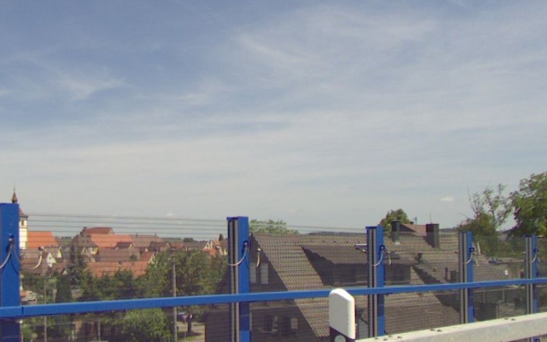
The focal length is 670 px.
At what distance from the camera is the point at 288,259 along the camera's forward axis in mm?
40434

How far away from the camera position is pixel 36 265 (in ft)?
11.8

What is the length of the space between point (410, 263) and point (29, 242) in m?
43.0

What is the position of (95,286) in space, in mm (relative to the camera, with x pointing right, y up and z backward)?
(-18882, -11830, -69698)

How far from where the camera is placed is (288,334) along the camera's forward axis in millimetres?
38825

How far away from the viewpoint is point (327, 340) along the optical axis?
36.7 m

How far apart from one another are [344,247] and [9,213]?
4079cm

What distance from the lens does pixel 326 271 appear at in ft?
134

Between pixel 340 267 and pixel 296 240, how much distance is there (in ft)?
10.4

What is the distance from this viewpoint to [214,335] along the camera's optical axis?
43.4 m

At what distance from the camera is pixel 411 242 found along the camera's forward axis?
49.2 metres

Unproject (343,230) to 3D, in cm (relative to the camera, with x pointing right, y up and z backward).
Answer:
(447, -384, -4612)

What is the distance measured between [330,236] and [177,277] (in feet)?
102

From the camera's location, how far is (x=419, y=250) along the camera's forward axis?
48972 millimetres

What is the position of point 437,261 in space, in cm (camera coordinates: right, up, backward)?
(1088, -603, -4868)

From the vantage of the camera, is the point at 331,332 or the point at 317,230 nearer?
the point at 331,332

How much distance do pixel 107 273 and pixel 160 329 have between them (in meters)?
9.27

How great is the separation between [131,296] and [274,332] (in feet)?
120

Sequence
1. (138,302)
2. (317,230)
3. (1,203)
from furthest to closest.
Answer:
(317,230) → (138,302) → (1,203)

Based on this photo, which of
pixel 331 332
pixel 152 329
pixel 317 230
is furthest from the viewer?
pixel 152 329

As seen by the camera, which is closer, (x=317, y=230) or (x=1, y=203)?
(x=1, y=203)

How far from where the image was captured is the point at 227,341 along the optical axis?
42.4m
